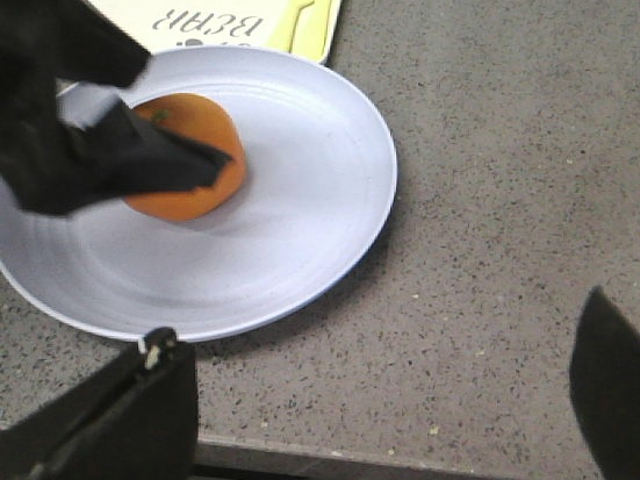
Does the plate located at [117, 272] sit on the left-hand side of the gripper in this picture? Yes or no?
yes
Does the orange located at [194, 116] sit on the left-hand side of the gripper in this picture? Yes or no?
yes
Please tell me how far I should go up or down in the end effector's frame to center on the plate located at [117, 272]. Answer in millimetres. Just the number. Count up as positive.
-74
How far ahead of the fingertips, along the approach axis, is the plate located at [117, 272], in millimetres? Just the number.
185
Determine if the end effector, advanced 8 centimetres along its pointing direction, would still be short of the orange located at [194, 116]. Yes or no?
yes
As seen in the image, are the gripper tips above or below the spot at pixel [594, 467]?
above
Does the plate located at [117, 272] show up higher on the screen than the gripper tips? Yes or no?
yes
